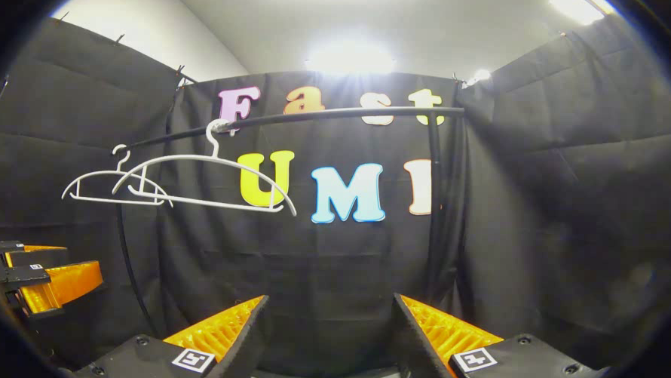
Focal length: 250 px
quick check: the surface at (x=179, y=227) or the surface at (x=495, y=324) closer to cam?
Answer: surface at (x=495, y=324)
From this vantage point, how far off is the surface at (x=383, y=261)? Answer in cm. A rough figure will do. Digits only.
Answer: 106
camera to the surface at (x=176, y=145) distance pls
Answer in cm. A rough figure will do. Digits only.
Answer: 118
